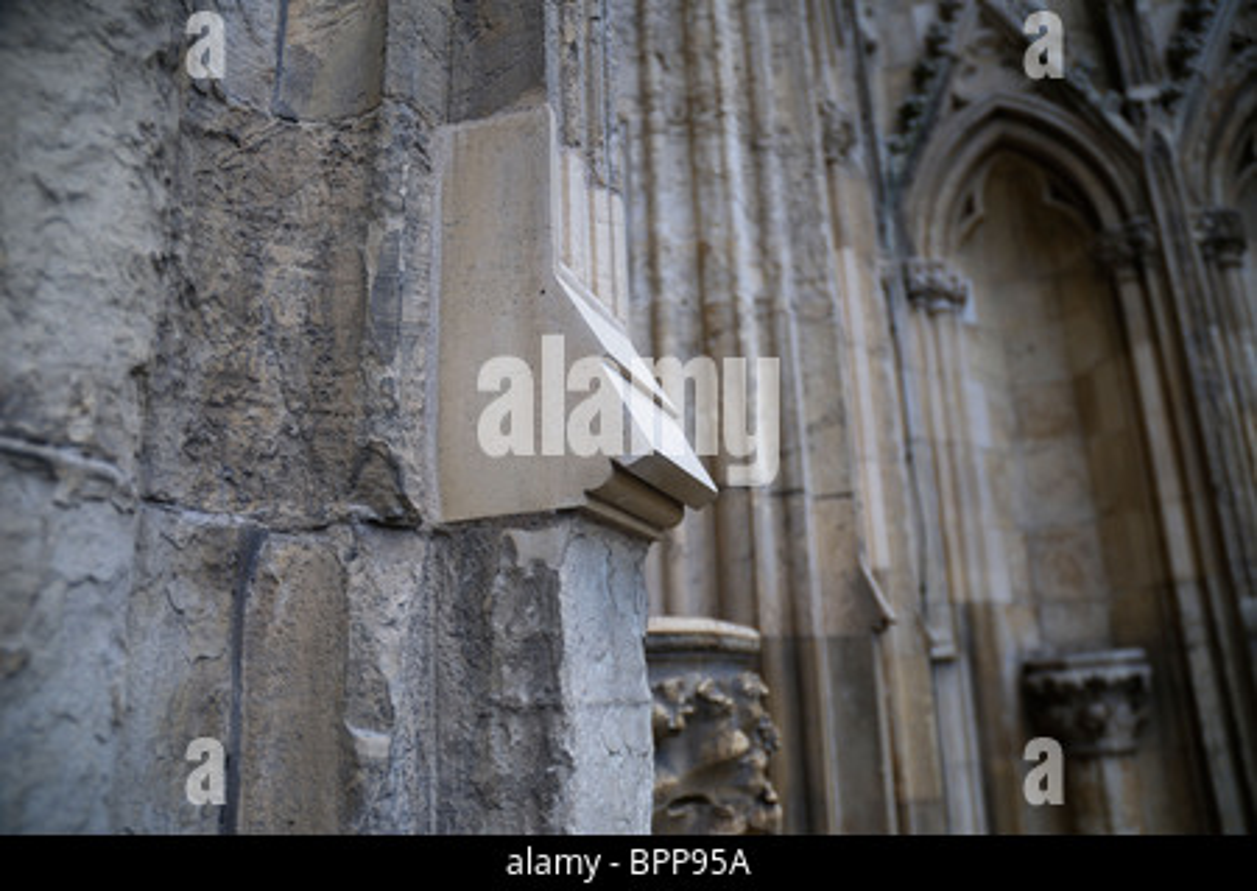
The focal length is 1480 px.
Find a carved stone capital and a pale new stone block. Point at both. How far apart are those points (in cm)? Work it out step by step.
Carved stone capital: at (710, 730), depth ≈ 229.0 cm
Pale new stone block: at (518, 325), depth ≈ 141.9 cm
Difference in the image plane ≈ 60.2 cm
Depth difference = 229.0 − 141.9 = 87.1 cm
Straight-line distance = √(difference in the image plane² + depth difference²) = √(60.2² + 87.1²) = 105.9 cm
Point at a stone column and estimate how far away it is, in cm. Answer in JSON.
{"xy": [953, 546], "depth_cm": 413.8}
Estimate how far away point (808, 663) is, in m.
2.714
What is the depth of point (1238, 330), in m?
4.220
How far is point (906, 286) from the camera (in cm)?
437.1
